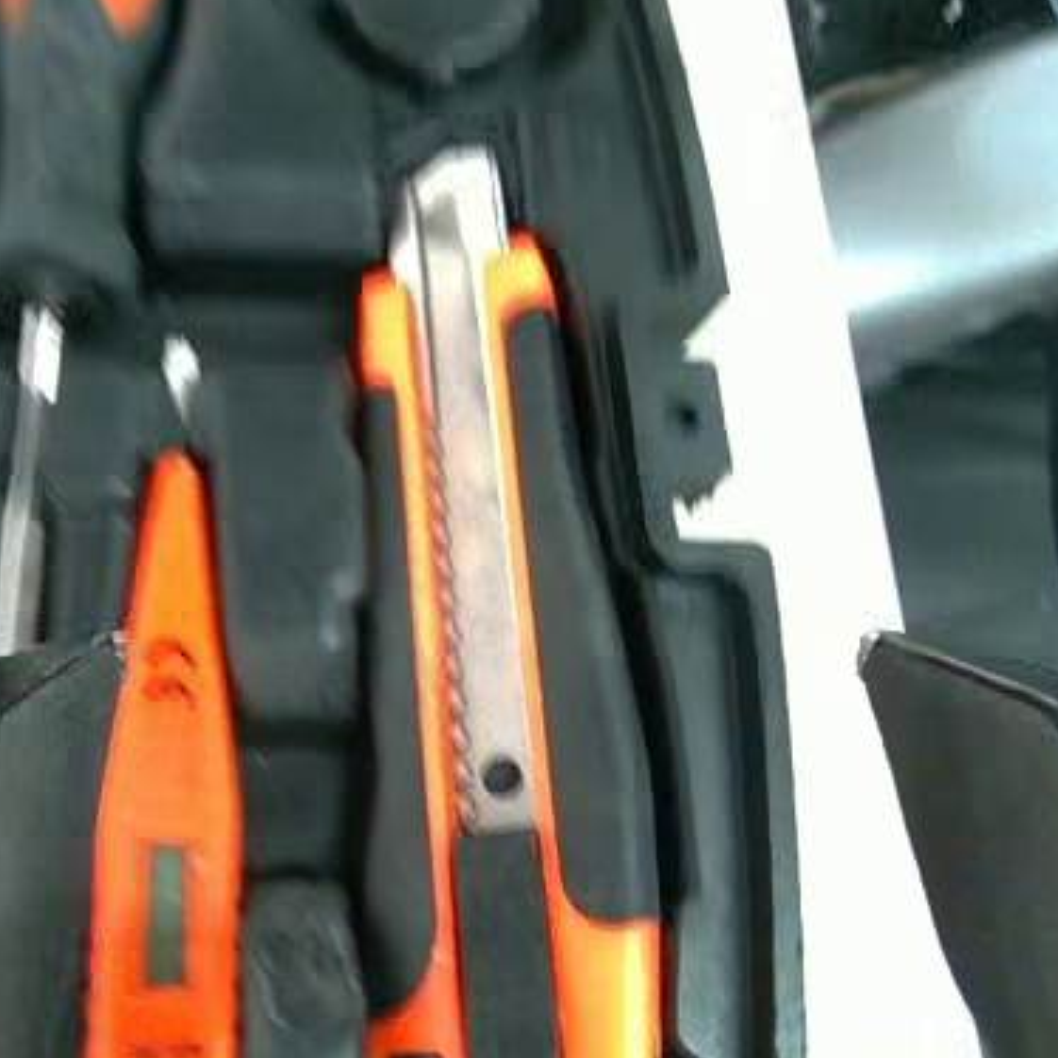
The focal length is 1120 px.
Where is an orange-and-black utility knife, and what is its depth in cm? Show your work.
Pixel: (510, 867)
Edge pixels: (371, 696), (631, 694)
Apparent size = √((631 − 371)² + (696 − 694)²) = 260 px
Physical size ≈ 3.4 cm
Depth = focal length × physical size ÷ apparent size = 1120 × 3.4 ÷ 260 = 14.6 cm
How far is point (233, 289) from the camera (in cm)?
17.2
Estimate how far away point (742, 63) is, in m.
0.21
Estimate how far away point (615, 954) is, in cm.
13.2
